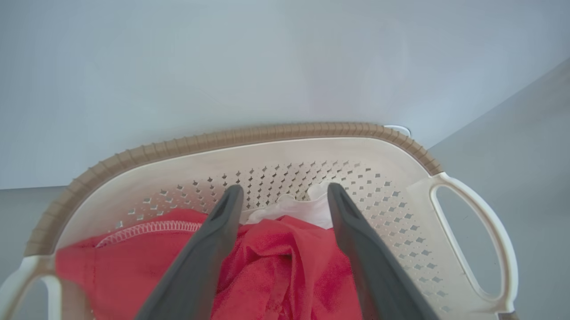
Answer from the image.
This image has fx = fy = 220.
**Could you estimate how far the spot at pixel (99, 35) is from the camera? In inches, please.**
Roughly 3.0in

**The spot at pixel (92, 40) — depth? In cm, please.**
Roughly 7.6cm

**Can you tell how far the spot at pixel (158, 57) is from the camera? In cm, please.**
Roughly 8.7cm

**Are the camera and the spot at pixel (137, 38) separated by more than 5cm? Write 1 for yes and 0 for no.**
1

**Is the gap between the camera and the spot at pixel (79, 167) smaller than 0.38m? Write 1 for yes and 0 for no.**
1

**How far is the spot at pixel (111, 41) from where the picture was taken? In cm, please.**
Roughly 7.8cm

